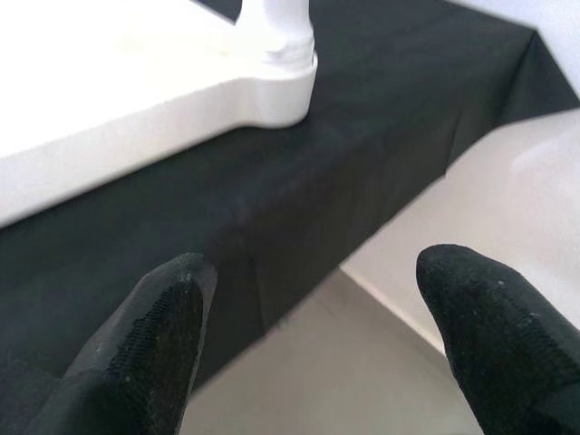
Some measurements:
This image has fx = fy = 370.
Operator: Any idea how far the spot at pixel (279, 58) is from the spot at pixel (357, 149), in centimetres? A rough figure will do.
Robot: 8
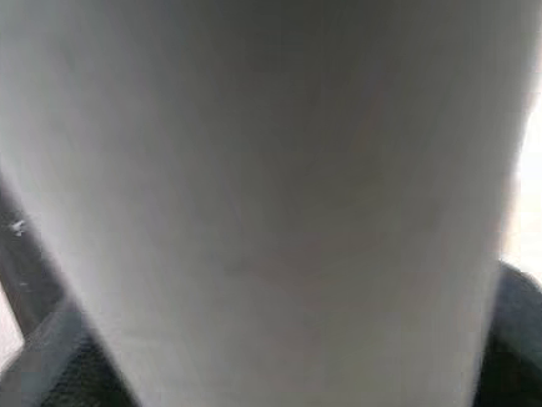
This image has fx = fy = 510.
Operator: Any idea how far the spot at pixel (381, 264) is from the spot at pixel (45, 352), in centimetres? A rough figure will do.
Robot: 4
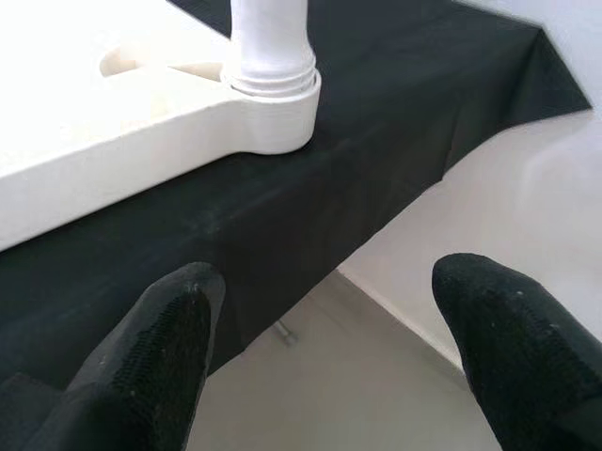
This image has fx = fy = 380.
Operator: Any idea how far the spot at pixel (585, 31) is from the spot at pixel (191, 171), in centimetres? A rough figure will do.
Robot: 44
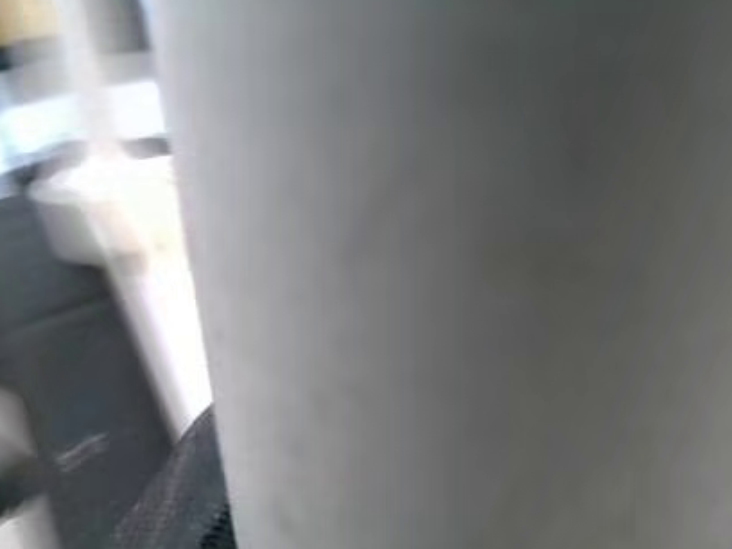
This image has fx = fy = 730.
Operator: Any idea how far the spot at pixel (131, 241) is from the spot at pixel (609, 334), in centimetres? A rough figure will do.
Robot: 28
